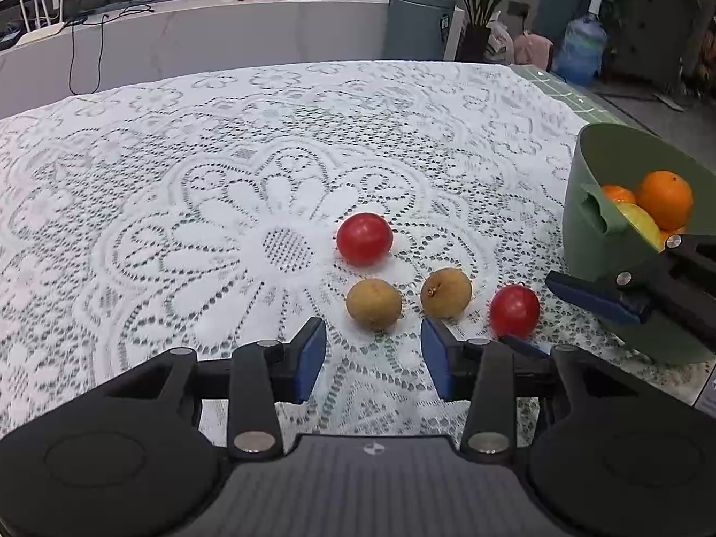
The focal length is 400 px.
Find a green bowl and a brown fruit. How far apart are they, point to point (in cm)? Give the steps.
Green bowl: at (585, 174), depth ≈ 19.2 cm
Brown fruit: at (374, 305), depth ≈ 18.8 cm
Offset in the image plane ≈ 13.1 cm
Depth offset = 19.2 − 18.8 = 0.4 cm
Distance = √(offset in the image plane² + depth offset²) = √(13.1² + 0.4²) = 13.1 cm
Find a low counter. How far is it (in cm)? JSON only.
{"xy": [211, 29], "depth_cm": 122.7}
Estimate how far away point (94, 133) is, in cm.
30.7
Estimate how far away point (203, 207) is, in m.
0.251
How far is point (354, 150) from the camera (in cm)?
32.8
